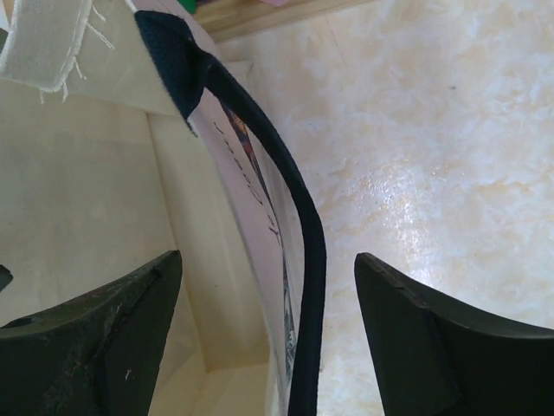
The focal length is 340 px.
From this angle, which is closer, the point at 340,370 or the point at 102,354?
the point at 102,354

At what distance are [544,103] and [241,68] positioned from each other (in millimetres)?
293

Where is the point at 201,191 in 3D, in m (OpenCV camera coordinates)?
(-0.082, -0.022, 0.370)

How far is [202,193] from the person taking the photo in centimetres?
37.0

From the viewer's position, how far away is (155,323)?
118 millimetres

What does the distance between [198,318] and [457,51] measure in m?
0.39

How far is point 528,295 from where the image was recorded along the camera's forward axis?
0.34 metres

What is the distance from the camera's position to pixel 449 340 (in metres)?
0.07

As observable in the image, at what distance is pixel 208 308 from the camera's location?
0.39 m

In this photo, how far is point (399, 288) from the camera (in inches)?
4.06

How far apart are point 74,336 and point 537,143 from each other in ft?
1.29

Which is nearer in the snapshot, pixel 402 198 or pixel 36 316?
pixel 36 316

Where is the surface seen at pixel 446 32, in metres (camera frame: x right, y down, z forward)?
(0.161, -0.170, 0.319)

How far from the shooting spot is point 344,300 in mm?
364

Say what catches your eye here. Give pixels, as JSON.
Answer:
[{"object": "navy strap", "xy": [305, 228]}]

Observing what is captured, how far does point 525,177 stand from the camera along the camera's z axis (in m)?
0.33

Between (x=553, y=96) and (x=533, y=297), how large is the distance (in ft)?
0.64

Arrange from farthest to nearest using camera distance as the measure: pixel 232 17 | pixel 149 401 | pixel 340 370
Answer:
pixel 340 370 > pixel 232 17 > pixel 149 401
